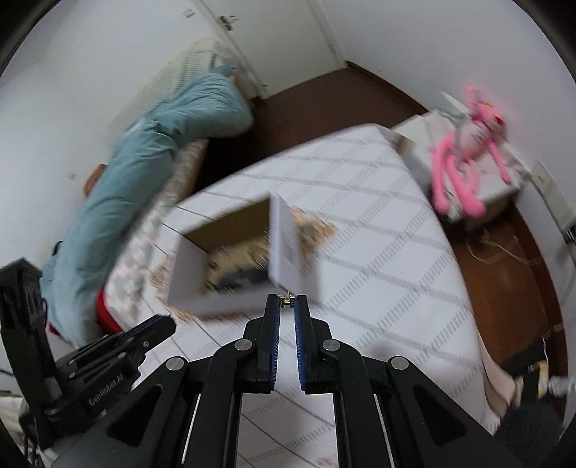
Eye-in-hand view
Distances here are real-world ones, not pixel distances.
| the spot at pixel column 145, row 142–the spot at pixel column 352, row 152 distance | 63.5 cm |
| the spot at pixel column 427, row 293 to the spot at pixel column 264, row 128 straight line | 161.9 cm |
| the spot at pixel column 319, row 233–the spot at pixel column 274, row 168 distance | 18.9 cm |
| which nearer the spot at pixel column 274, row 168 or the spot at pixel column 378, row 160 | The spot at pixel column 378, row 160 |
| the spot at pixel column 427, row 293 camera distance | 19.5 cm |
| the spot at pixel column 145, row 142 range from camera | 55.9 cm |
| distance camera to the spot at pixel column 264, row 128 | 149.1 cm |
